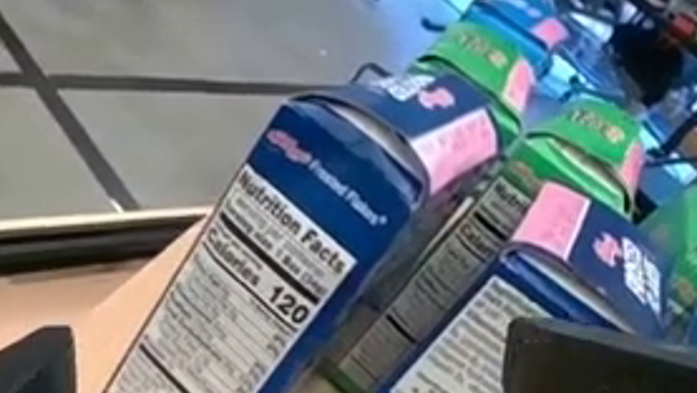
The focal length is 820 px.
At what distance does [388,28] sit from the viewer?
10.827ft

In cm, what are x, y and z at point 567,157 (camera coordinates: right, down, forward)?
(6.5, -1.2, 26.3)

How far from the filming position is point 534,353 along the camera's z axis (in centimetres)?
10.0

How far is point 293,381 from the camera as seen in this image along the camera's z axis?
0.222 meters

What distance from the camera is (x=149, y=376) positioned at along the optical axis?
232 millimetres

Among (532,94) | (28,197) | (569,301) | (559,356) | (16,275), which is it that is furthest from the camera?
(28,197)

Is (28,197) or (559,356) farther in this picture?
(28,197)

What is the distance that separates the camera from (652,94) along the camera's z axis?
3306 millimetres

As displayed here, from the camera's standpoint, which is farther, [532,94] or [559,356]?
[532,94]

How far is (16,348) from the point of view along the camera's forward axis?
0.091m

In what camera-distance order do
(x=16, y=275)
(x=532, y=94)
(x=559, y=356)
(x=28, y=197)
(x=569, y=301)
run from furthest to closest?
(x=28, y=197)
(x=16, y=275)
(x=532, y=94)
(x=569, y=301)
(x=559, y=356)

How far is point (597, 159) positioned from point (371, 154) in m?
0.104

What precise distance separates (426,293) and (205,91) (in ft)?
6.216

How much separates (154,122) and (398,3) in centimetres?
190.8

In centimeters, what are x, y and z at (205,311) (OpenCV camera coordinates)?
(-3.9, 3.1, 21.6)

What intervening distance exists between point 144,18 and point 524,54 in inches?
81.96

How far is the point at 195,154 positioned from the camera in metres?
1.868

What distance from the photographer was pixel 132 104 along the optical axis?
6.161 ft

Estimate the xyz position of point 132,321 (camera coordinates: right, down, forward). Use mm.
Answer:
(-78, 45, 284)

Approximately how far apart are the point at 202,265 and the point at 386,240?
51mm

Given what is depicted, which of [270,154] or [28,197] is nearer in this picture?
[270,154]

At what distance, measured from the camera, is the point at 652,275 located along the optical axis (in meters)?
0.216
